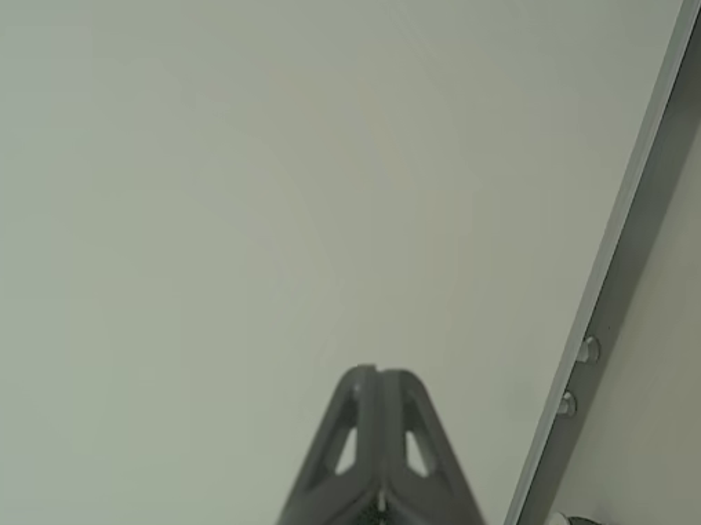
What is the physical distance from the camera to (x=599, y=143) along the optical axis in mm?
731

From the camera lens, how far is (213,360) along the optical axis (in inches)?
31.11

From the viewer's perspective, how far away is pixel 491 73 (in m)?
0.687

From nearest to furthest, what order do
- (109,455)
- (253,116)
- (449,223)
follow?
(253,116), (449,223), (109,455)

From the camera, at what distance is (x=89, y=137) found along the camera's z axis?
26.36 inches

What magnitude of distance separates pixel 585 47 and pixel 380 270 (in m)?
0.307

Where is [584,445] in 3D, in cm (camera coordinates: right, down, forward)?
(32.5, 25.5, 91.4)

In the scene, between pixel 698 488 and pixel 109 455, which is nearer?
pixel 698 488

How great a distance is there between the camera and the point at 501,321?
0.815m

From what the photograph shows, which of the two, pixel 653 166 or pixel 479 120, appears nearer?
pixel 479 120

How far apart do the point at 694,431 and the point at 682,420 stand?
2.2 cm

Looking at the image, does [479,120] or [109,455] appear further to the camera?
[109,455]

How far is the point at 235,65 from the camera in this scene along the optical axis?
0.659 metres

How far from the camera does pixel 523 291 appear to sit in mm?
799

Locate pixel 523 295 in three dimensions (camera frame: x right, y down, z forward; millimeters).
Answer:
(206, 41, 803)

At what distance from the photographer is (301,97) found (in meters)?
0.679

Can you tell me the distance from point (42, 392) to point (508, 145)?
23.36 inches

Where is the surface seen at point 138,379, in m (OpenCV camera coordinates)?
(-0.249, 0.139, 0.789)

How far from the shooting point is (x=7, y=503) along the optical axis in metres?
0.841

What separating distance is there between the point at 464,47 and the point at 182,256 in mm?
357

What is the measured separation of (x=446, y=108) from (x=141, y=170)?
0.311 m

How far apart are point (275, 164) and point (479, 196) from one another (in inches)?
8.69

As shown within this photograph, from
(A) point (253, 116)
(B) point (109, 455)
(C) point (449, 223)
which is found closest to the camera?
(A) point (253, 116)
